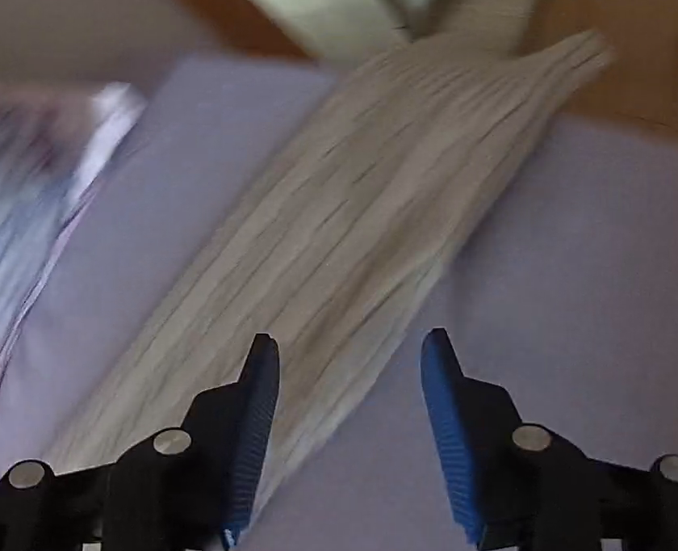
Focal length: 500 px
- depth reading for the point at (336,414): 15.3 cm
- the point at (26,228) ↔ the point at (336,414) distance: 22.0 cm
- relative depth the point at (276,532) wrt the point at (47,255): -12.4 cm
